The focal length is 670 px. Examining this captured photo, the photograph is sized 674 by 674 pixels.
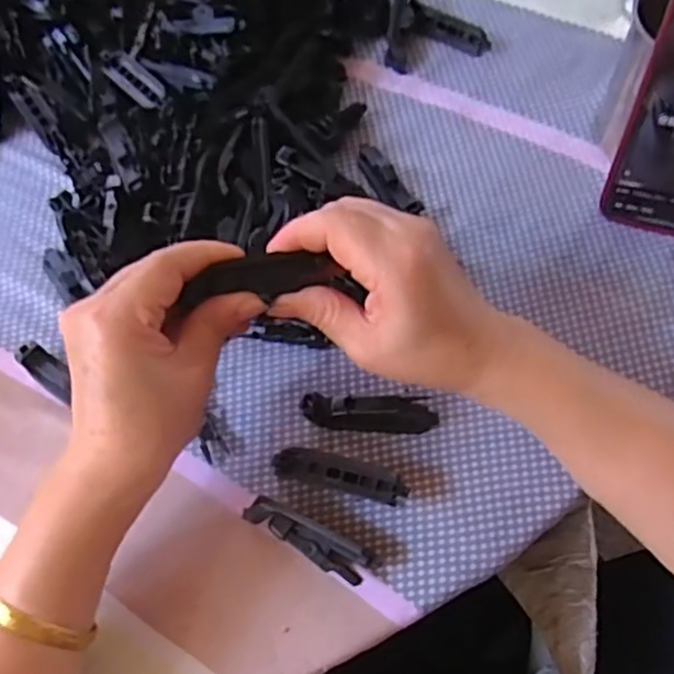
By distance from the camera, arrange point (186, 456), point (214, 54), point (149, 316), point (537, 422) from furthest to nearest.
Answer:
point (214, 54) > point (186, 456) > point (537, 422) > point (149, 316)

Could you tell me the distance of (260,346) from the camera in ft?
1.321

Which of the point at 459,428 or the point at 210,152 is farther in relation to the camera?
the point at 210,152

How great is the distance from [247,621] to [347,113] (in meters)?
0.339

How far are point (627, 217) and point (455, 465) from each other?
7.73 inches

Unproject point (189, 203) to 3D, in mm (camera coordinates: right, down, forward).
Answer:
(-86, -75, 408)

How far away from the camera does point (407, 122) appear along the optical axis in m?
0.487

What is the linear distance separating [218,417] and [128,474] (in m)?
0.099

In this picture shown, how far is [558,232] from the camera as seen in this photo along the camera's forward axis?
431 mm

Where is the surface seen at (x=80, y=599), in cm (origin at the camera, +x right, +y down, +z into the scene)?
(-11.6, 11.9, 29.1)

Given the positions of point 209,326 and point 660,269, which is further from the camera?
point 660,269

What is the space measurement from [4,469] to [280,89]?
0.942 ft

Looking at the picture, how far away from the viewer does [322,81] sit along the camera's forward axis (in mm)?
489

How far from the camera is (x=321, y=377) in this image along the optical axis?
391 millimetres

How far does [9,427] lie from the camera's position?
391mm

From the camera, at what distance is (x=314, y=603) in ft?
1.070

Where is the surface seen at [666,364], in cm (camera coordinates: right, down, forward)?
(19.0, 1.7, 38.5)

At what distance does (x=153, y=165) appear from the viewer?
16.33 inches

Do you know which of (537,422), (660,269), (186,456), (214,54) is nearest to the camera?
(537,422)

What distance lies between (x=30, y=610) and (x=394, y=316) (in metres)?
0.201

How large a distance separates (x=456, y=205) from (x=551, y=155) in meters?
0.075

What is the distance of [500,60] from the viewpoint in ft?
1.650
